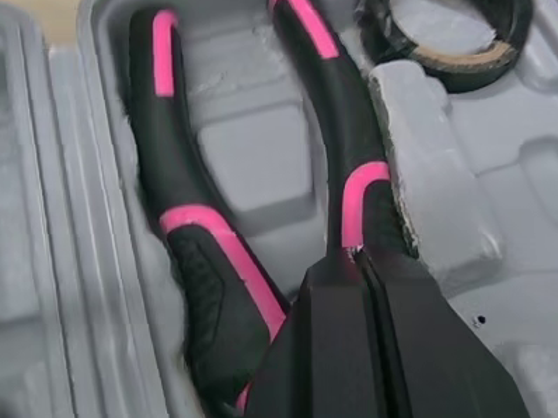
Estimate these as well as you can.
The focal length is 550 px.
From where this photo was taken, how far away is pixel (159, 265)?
0.113 meters.
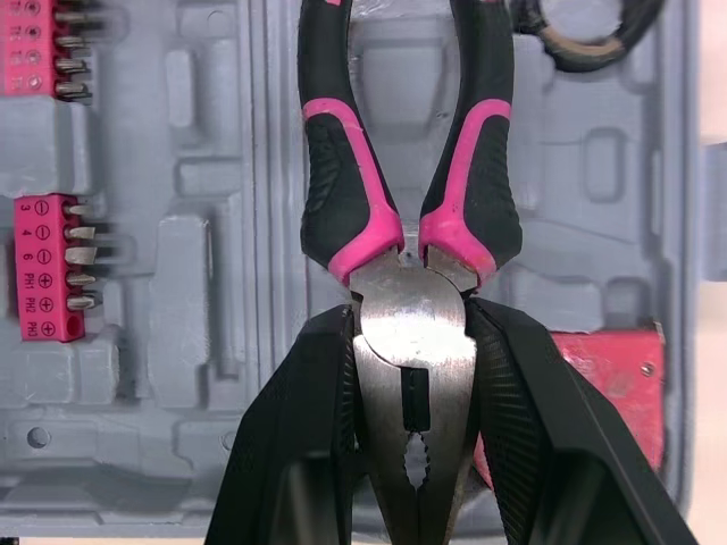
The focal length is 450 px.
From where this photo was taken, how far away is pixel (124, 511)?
0.145 meters.
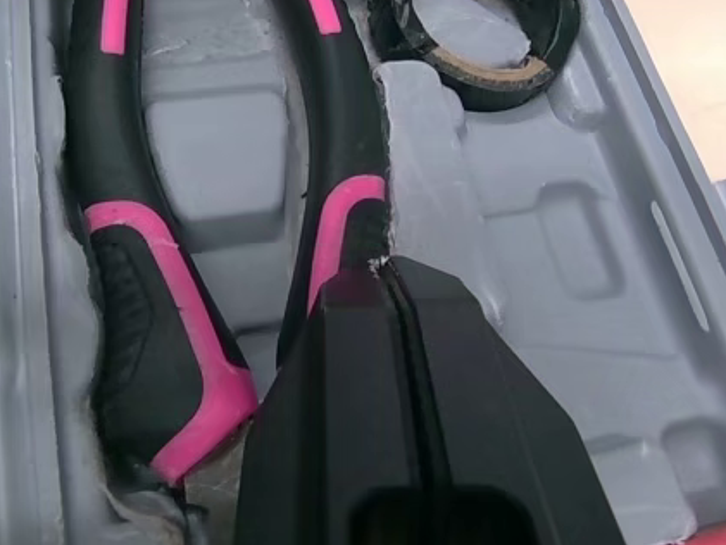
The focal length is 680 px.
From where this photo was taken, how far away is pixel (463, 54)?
0.141 meters.
